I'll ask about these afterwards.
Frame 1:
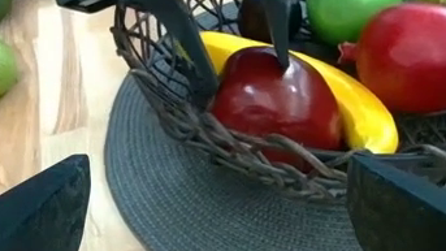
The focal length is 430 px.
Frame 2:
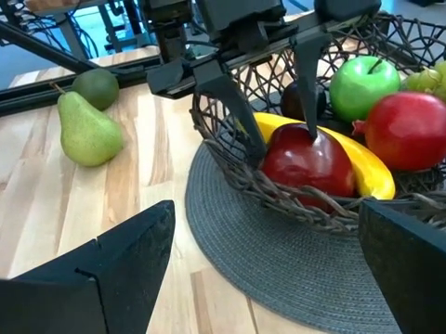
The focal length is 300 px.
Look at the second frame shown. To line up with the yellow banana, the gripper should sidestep right.
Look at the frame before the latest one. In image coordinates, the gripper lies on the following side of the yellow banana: left.
